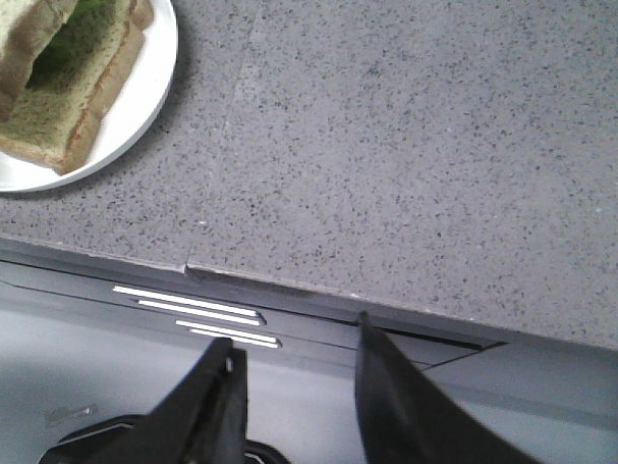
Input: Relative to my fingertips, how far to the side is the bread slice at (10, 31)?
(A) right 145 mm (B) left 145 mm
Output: (B) left 145 mm
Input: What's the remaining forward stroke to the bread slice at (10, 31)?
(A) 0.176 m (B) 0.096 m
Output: (A) 0.176 m
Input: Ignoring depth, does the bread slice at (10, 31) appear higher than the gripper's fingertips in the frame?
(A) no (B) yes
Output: (B) yes
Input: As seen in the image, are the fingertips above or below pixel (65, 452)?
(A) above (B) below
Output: (A) above
